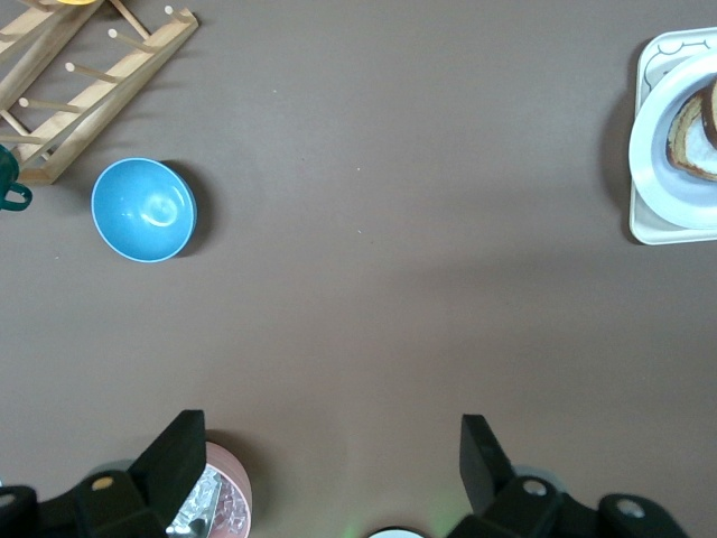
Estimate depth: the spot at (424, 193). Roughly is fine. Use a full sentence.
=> The estimated depth of the spot at (424, 193) from the camera is 60 centimetres.
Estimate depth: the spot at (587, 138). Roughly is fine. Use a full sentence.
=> The estimated depth of the spot at (587, 138) from the camera is 58 centimetres.
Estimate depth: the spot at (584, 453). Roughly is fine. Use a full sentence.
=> The estimated depth of the spot at (584, 453) from the camera is 68 centimetres.
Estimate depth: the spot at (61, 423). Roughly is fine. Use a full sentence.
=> The estimated depth of the spot at (61, 423) from the camera is 69 centimetres.
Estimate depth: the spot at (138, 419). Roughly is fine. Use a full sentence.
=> The estimated depth of the spot at (138, 419) from the camera is 69 centimetres.
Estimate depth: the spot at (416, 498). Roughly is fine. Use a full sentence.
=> The estimated depth of the spot at (416, 498) from the camera is 71 centimetres.
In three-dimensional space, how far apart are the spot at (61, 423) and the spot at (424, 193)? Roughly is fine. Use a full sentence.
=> The spot at (424, 193) lies at a distance from the spot at (61, 423) of about 68 centimetres.
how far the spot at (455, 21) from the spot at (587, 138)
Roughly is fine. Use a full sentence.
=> The actual distance between the spot at (455, 21) and the spot at (587, 138) is close to 23 centimetres.
